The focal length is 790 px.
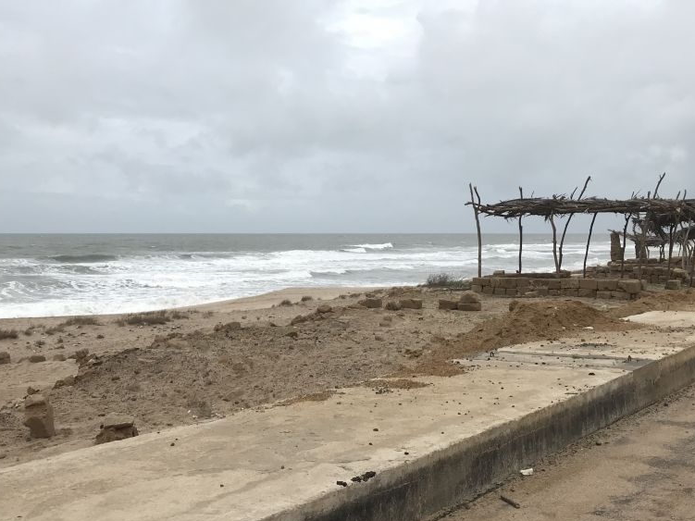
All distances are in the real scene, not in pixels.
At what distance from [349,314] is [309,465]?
1139 centimetres

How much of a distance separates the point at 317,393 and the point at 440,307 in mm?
10531

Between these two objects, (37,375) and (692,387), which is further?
(37,375)

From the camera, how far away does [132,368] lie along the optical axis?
31.6ft

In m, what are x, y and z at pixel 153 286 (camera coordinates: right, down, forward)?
(-8.53, 1.14, 34.66)

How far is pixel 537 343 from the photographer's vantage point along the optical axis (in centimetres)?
867

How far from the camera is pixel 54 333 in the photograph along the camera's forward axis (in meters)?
16.2

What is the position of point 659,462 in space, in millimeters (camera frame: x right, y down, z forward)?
(2054, 1328, 5306)

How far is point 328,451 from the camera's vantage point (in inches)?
173

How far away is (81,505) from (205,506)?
21.8 inches

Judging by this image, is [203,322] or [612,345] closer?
[612,345]

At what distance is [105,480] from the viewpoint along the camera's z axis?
3.88m

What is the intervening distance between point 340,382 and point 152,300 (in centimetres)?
2010

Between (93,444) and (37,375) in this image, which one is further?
(37,375)

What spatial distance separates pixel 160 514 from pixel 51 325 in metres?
16.3

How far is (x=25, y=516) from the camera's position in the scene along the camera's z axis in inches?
133

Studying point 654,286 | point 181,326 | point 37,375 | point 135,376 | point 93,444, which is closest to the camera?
point 93,444

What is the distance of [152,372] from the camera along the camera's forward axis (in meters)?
9.42

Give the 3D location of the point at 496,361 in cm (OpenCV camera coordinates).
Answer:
(138, 94, 742)

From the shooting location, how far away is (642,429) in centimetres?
617

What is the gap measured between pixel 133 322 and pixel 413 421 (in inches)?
526

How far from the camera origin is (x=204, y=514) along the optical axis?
339cm

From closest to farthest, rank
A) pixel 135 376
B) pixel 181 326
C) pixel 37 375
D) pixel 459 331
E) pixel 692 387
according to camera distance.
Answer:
pixel 692 387
pixel 135 376
pixel 37 375
pixel 459 331
pixel 181 326
